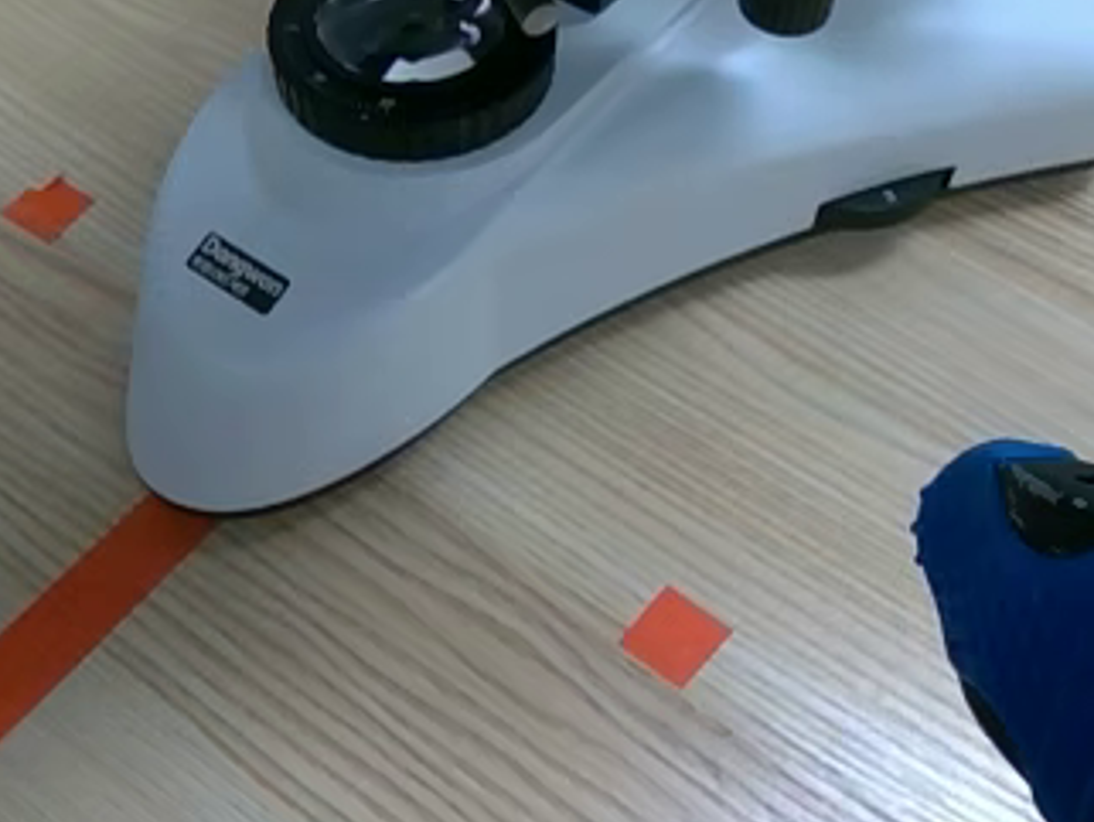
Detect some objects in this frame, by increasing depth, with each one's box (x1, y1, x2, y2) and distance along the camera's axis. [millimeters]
1. orange tape: [620, 587, 733, 689], 314 mm
2. orange tape: [3, 177, 92, 242], 379 mm

